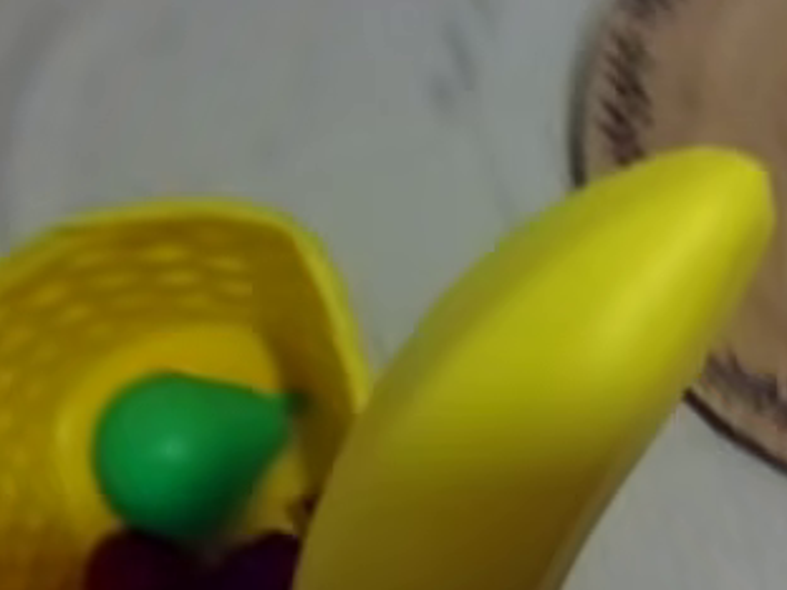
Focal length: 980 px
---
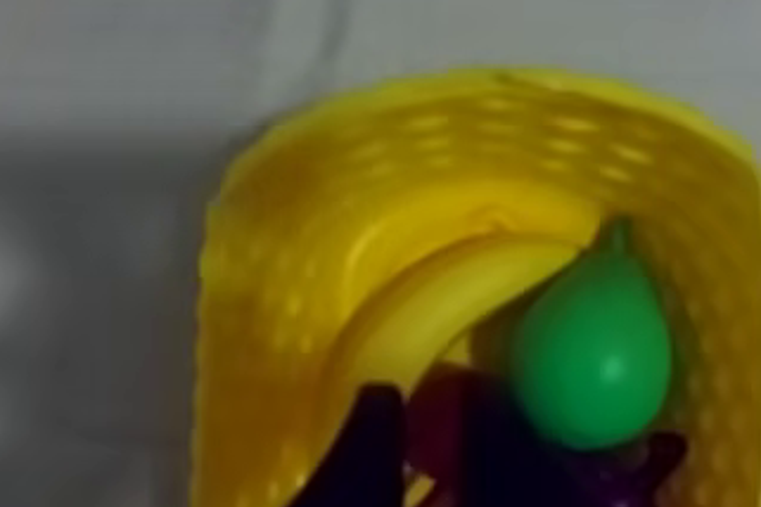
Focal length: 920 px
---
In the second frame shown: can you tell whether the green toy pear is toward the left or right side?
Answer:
right
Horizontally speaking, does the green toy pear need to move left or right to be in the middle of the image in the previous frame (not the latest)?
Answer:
right
